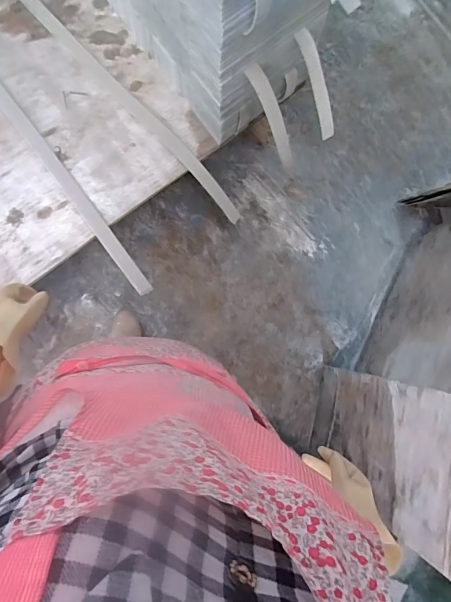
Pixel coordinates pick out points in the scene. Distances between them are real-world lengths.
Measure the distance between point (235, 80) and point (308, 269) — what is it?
637 mm

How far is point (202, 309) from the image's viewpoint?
1.21 metres

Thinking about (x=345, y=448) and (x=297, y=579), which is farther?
(x=345, y=448)

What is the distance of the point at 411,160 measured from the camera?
4.431 ft

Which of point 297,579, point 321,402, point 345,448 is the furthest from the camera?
point 321,402

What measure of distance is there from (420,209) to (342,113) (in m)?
0.42

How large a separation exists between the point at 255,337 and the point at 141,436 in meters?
1.04

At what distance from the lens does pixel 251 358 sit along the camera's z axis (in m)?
1.22

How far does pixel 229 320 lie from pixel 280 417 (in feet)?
1.13

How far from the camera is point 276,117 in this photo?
871mm

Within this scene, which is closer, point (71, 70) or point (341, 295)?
point (71, 70)

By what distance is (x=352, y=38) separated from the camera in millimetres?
1359

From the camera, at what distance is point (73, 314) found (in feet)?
3.78

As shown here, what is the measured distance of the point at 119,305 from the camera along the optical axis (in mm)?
1174

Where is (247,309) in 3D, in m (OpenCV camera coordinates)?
(0.069, 0.027, 1.232)

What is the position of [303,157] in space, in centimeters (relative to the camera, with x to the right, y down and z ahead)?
(25.8, -47.5, 128.5)

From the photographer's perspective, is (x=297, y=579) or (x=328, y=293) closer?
(x=297, y=579)

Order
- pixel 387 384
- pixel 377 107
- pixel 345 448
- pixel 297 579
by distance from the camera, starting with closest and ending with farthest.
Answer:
pixel 297 579, pixel 387 384, pixel 345 448, pixel 377 107

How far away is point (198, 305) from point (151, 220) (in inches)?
12.11

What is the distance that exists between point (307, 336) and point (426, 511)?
0.60 metres

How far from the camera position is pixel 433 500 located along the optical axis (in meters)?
0.73

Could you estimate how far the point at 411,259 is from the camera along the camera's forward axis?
1251mm

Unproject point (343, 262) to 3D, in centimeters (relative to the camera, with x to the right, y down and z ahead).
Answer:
(38.9, -12.7, 128.1)
